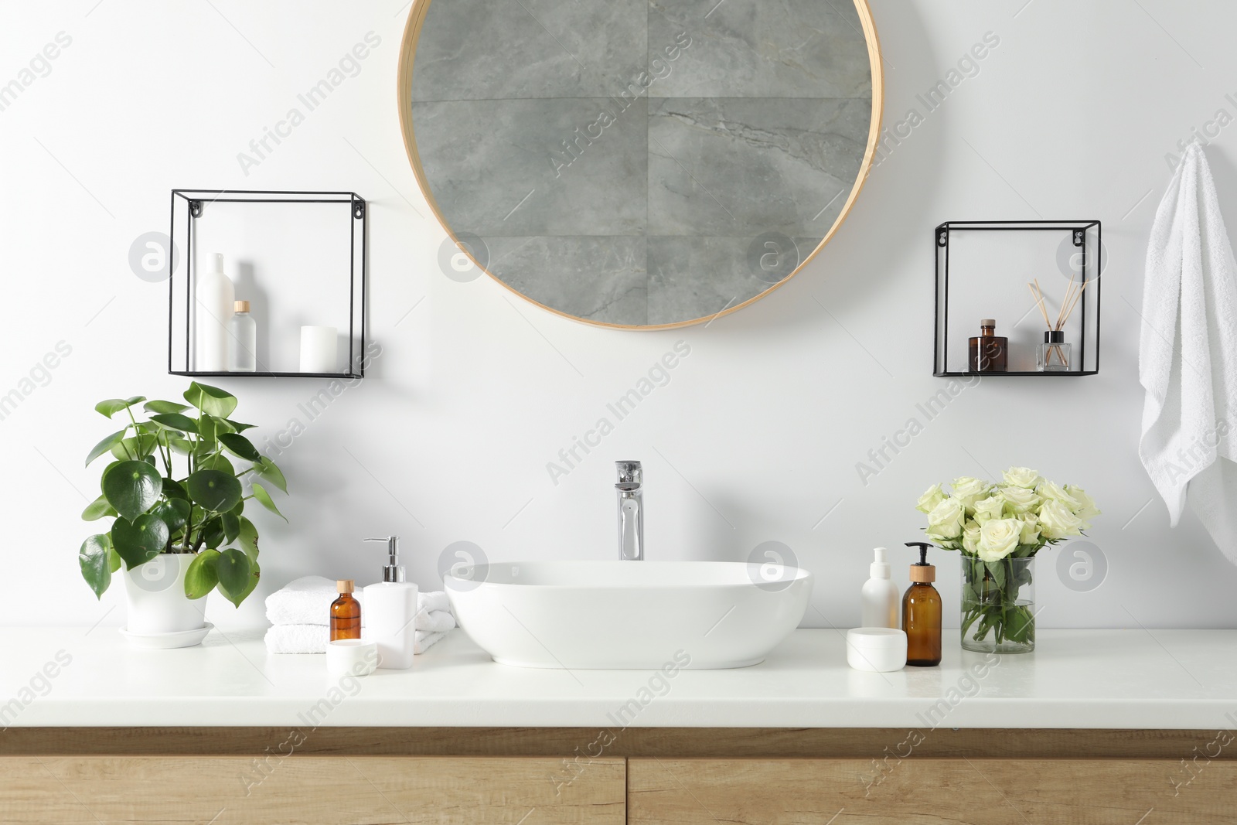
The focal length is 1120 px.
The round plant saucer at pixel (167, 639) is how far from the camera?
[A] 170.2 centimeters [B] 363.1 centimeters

A

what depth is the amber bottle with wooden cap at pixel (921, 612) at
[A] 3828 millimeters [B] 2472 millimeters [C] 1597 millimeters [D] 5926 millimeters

C

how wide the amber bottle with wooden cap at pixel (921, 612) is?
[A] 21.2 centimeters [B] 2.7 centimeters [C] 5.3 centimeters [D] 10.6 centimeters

C

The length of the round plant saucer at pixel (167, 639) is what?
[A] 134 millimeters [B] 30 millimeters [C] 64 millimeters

A

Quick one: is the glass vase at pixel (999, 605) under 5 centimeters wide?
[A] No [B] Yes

A

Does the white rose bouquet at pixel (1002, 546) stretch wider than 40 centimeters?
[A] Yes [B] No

B

